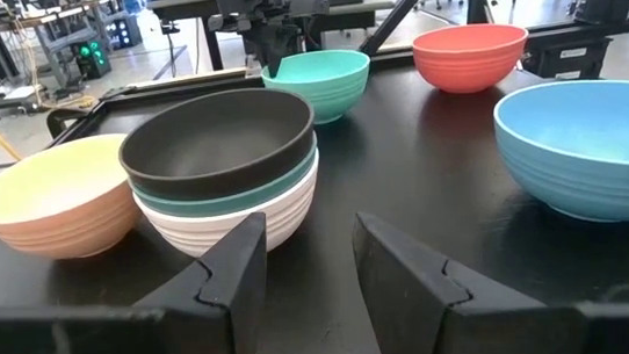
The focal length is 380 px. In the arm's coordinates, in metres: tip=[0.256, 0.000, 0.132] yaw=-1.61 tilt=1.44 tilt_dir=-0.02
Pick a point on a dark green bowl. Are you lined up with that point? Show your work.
Dark green bowl: at (252, 195)
Spot straight below the gripper: below the picture
Offset right in the picture ~ -0.036 m
Offset up in the picture ~ 0.120 m
Picture right, in the arm's axes = (cos(yaw), sin(yaw)) = (cos(-1.61), sin(-1.61)) = (-0.039, -0.999)
Picture up, in the arm's axes = (-sin(yaw), cos(yaw)) = (0.999, -0.039)
Move = offset right * picture right + offset up * picture up = -0.036 * (-0.039, -0.999) + 0.120 * (0.999, -0.039) = (0.121, 0.031) m
Target = tip + move = (0.256, 0.000) + (0.121, 0.031) = (0.377, 0.031) m
Distance to move = sqrt(0.121**2 + 0.031**2) = 0.125 m
Lined up (within 0.02 m)? 0.125 >= 0.02, so no
